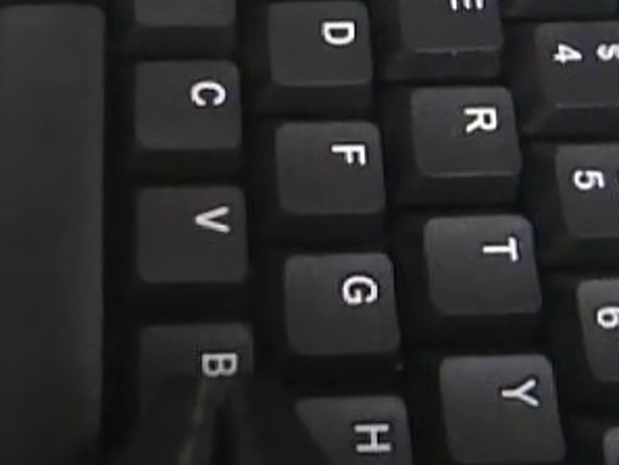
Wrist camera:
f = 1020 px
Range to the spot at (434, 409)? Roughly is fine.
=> about 131 millimetres
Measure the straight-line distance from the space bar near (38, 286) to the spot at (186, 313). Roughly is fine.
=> about 19 millimetres
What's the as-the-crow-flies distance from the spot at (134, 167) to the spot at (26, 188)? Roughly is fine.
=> about 15 millimetres
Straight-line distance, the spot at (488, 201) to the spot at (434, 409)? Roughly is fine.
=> about 30 millimetres
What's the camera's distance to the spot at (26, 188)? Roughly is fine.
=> about 133 millimetres
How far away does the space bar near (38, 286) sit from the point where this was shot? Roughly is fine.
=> about 129 millimetres
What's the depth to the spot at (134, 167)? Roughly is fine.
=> about 137 millimetres
